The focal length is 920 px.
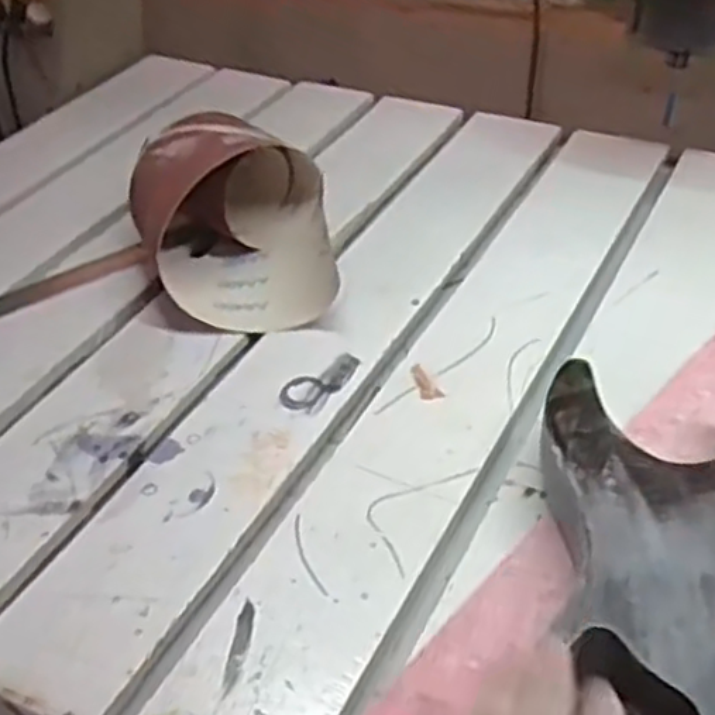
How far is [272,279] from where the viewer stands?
71.7cm

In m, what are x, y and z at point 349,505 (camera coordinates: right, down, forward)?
(-0.005, 0.087, 0.541)

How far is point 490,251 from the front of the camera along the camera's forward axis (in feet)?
2.407

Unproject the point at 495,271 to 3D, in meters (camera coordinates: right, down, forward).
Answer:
(0.108, -0.067, 0.714)

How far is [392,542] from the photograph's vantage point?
1.703ft

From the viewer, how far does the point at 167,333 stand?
2.193 feet

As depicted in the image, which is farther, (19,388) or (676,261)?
(676,261)

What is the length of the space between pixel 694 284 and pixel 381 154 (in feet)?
1.023

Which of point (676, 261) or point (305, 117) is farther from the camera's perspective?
point (305, 117)

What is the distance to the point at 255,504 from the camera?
0.546 metres

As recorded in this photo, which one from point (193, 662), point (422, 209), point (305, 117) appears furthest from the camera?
point (305, 117)

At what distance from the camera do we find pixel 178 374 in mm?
639

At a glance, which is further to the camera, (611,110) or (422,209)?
(611,110)

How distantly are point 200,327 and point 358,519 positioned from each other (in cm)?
21.8

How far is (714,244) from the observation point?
0.724 m

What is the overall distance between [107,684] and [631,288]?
0.456 metres

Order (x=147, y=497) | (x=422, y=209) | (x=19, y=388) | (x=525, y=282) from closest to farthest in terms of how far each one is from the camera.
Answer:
(x=147, y=497) → (x=19, y=388) → (x=525, y=282) → (x=422, y=209)

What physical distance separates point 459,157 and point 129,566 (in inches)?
19.92

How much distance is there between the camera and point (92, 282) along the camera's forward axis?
2.382 feet

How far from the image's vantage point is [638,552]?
0.438 meters

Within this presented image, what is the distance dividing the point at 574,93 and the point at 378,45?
0.305 meters

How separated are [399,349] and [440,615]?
0.720ft

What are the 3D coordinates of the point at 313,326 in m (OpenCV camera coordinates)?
(-0.032, -0.023, 0.667)
